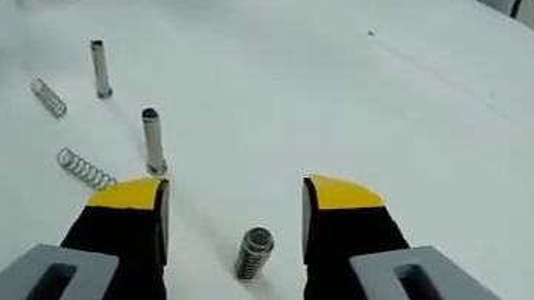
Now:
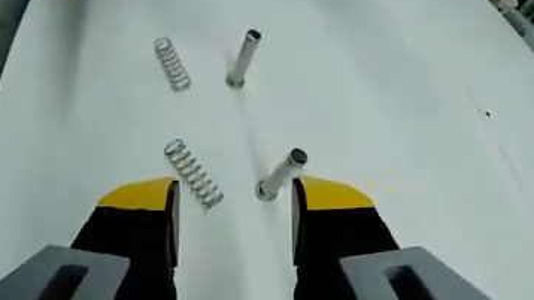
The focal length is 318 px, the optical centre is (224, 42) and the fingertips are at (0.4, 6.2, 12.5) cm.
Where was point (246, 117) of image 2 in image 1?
[121, 116]
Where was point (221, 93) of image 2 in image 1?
[95, 106]
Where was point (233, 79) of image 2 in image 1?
[102, 92]
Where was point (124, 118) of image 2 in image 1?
[23, 153]
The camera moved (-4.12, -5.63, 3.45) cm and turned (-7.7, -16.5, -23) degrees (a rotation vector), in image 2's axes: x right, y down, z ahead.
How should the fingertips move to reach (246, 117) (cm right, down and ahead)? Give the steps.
In image 1: (121, 116)
Lens distortion: small
With the camera's turn undone = (121, 116) rotated by (7.7, 16.5, 23) degrees = (204, 45)
Disparity in y = 45 - 117 = -72 px
Pixels from centre = 45 - 42 = 3 px
Depth = (focal length · move down - pixels from centre · move ahead) / disparity = (318 · (-5.63) - 3 · 3.45) / (-72) = (-1790.34 - 10.35) / (-72) = -1800.69 / (-72) = 25.0 cm
Right of the camera = (x - centre x) · depth / focal length = (246 - 224) · 25.0 / 318 = 1.7 cm
Down from the camera = (y - centre y) · depth / focal length = (117 - 42) · 25.0 / 318 = 5.9 cm
From the fingertips = (right, down, depth) - fingertips = (1.7, 5.9, 25.0) - (0.4, 6.2, 12.5) = (1.3, -0.3, 12.5) cm
Would closing now pinch that exact spot? no
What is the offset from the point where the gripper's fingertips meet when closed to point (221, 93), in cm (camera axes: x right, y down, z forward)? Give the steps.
In image 1: (95, 106)
Lens distortion: large, but it mostly cancels out here
With the camera's turn undone = (95, 106) rotated by (7.7, 16.5, 23) degrees = (186, 27)
Disparity in y = 27 - 93 = -66 px
Pixels from centre = 27 - 42 = -15 px
Depth = (focal length · move down - pixels from centre · move ahead) / disparity = (318 · (-5.63) - (-15) · 3.45) / (-66) = (-1790.34 - (-51.75)) / (-66) = -1738.59 / (-66) = 26.3 cm
Right of the camera = (x - centre x) · depth / focal length = (221 - 224) · 26.3 / 318 = -0.2 cm
Down from the camera = (y - centre y) · depth / focal length = (93 - 42) · 26.3 / 318 = 4.2 cm
From the fingertips = (right, down, depth) - fingertips = (-0.2, 4.2, 26.3) - (0.4, 6.2, 12.5) = (-0.6, -2.0, 13.8) cm
Would closing now pinch that exact spot? no
